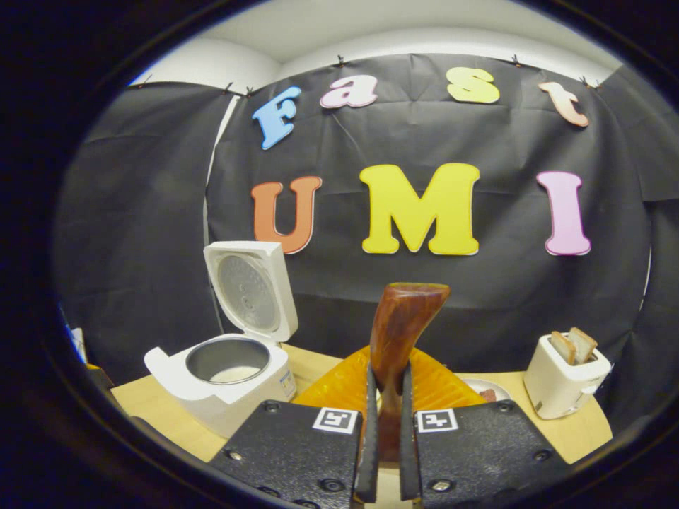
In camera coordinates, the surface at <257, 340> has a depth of 457 millimetres.
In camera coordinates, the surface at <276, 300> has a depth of 389 millimetres.
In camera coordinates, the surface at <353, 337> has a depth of 719 millimetres.
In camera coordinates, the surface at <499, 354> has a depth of 524 millimetres.
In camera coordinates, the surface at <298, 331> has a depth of 802 millimetres.
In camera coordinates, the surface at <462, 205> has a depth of 553 millimetres.
